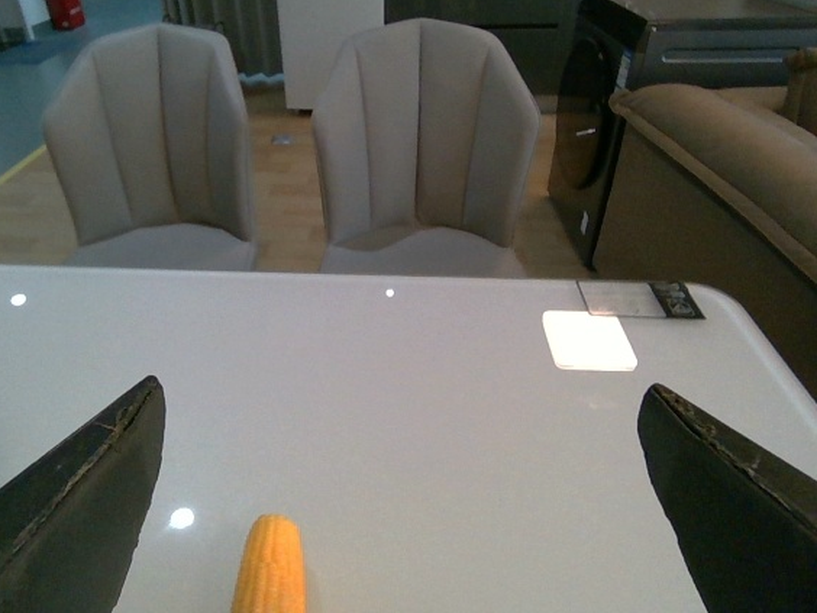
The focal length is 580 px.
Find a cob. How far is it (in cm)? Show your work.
Location: (270, 561)
Edge pixels: (241, 563), (304, 563)
Span in the image = 304 − 241 = 63 px
True span ≈ 4.3 cm
Depth = focal length × true span ÷ span in the image = 580 × 4.3 ÷ 63 = 39.6 cm
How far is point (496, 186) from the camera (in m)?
1.22
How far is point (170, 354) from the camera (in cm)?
65.7
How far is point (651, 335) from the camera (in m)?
0.67
